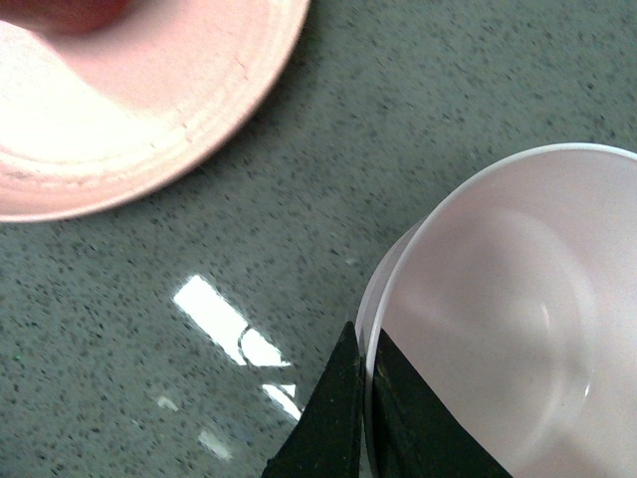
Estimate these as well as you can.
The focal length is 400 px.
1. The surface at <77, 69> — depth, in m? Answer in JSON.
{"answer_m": 0.186}
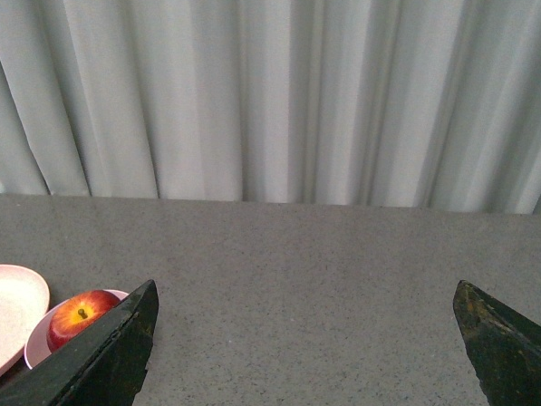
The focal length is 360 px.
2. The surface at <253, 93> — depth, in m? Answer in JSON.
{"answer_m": 0.658}
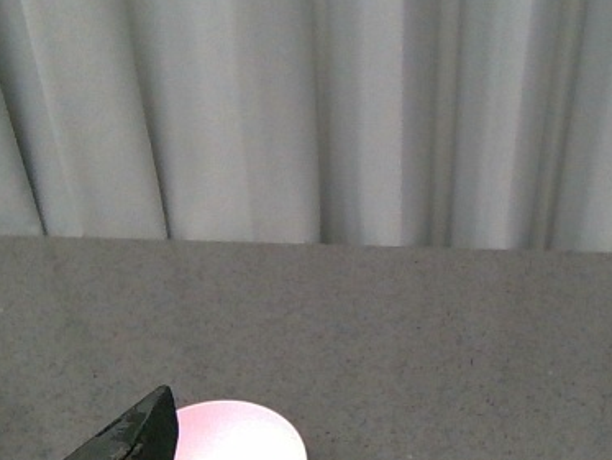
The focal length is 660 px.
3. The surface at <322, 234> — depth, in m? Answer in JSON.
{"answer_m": 0.777}
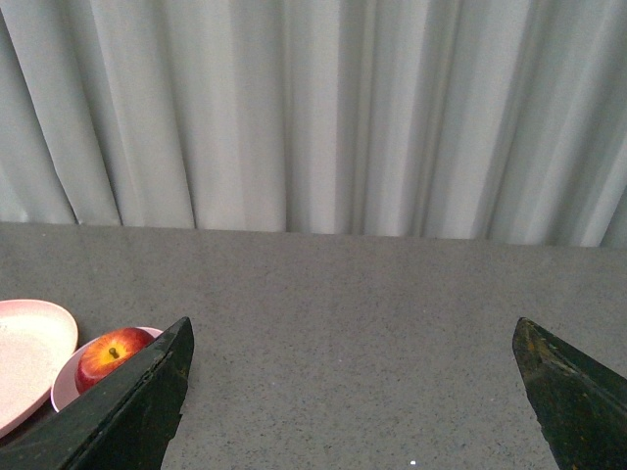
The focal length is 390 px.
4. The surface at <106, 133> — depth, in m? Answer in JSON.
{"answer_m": 0.672}
